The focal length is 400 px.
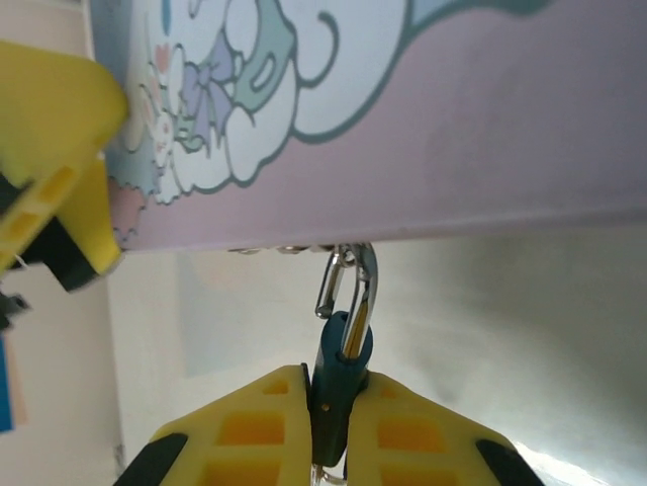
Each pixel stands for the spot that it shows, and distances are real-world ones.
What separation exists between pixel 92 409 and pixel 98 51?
66.7 cm

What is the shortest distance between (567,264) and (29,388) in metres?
0.709

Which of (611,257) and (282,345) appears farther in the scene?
(282,345)

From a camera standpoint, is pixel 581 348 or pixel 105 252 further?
pixel 105 252

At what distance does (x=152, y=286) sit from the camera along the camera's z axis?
0.378m

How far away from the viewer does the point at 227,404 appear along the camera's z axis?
0.071 m

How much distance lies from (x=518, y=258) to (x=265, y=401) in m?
0.070

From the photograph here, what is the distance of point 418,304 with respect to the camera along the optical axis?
0.126m

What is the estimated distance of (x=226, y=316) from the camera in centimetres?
24.5

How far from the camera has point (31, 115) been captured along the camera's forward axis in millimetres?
83

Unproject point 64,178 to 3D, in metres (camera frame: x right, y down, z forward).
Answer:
(-0.060, -0.015, 0.092)

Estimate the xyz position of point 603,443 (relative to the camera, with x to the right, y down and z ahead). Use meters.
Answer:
(0.063, 0.045, 0.088)

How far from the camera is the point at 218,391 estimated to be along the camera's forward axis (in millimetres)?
267

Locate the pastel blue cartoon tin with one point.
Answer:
[404, 133]

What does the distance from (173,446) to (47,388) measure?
67.6 centimetres

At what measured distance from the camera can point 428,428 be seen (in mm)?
66

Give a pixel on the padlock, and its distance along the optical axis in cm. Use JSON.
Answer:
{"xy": [339, 370], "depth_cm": 7.6}

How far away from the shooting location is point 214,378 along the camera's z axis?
0.270m

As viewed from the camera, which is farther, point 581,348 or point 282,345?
point 282,345
